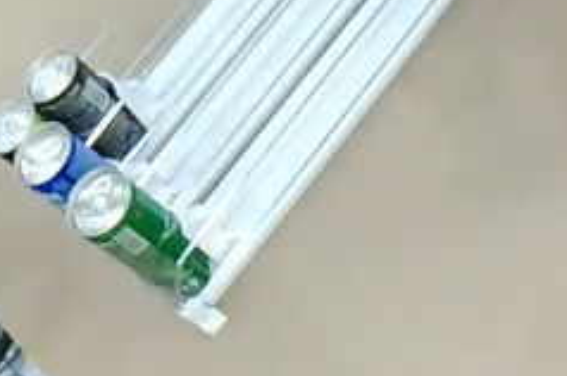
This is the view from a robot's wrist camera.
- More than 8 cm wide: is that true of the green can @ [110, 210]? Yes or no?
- no
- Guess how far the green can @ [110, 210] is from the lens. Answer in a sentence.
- The camera is 57.4 cm from the green can @ [110, 210].
